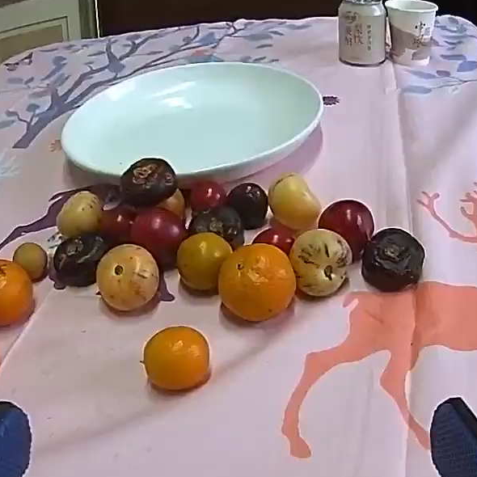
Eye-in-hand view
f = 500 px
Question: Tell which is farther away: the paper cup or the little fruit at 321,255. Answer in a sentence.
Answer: The paper cup is the more distant one.

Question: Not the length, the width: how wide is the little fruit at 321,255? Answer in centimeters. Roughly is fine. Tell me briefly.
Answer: Best guess: 4 cm.

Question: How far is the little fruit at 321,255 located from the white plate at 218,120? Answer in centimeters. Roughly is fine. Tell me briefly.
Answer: Best guess: 26 cm.

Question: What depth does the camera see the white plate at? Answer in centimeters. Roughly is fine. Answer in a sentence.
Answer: I'd estimate 51 cm.

